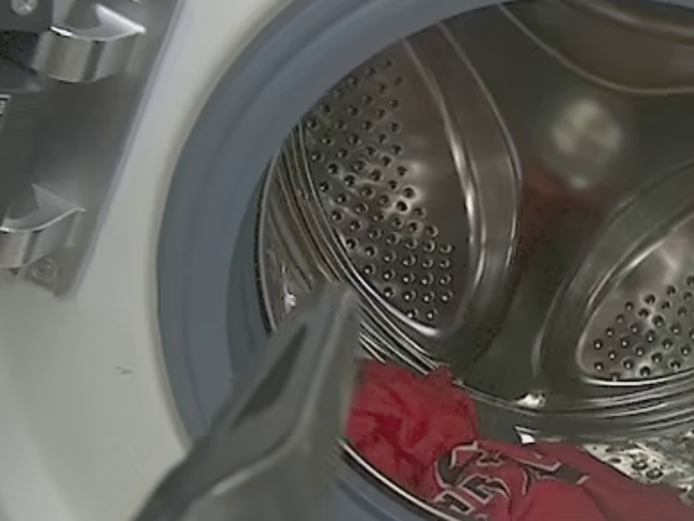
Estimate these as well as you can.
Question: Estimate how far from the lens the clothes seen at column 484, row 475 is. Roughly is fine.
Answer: 22 in.

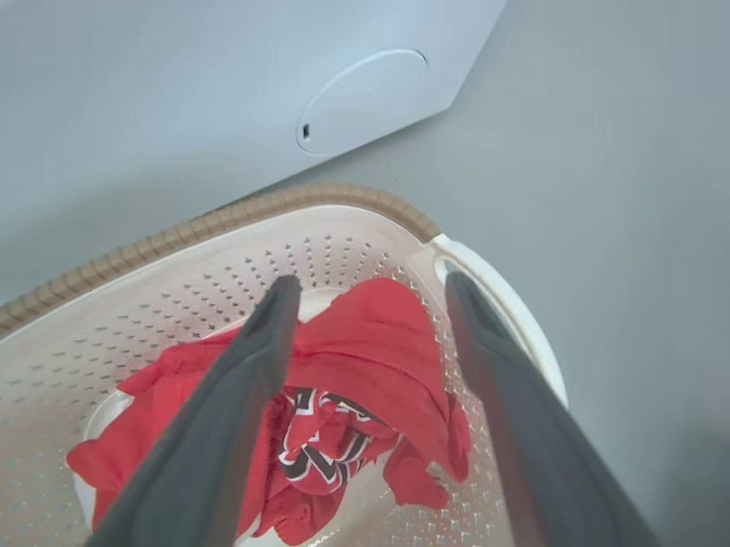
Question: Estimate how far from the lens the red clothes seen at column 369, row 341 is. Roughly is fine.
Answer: 9 in.

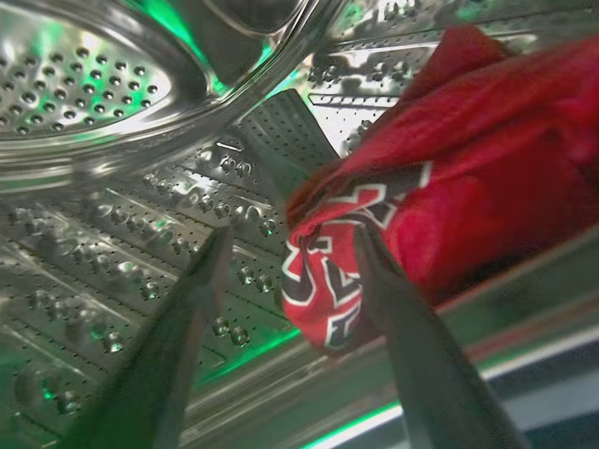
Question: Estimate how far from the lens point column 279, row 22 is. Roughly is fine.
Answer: 12 in.

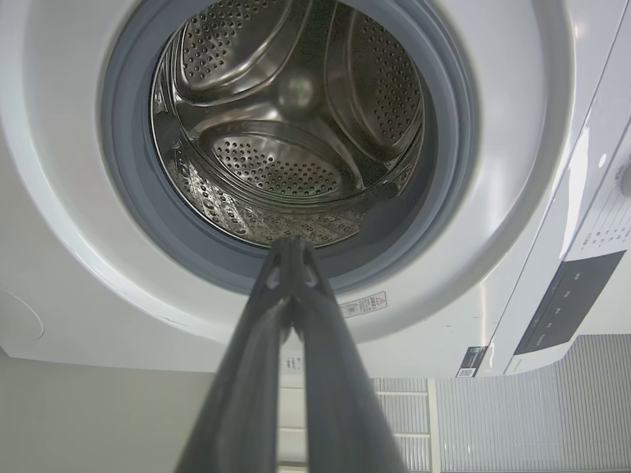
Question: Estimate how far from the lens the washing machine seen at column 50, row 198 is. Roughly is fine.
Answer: 13 in.

